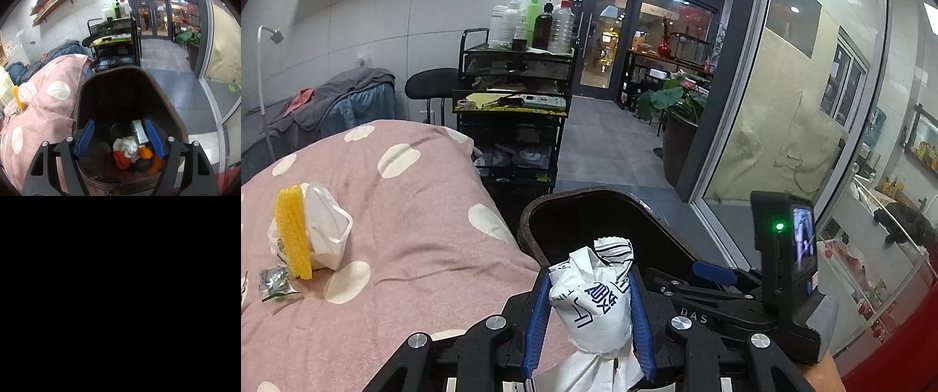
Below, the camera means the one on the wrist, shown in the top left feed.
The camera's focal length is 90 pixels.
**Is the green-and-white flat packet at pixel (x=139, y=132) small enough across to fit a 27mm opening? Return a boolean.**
false

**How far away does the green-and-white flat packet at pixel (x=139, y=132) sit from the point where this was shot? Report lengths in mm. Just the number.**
389

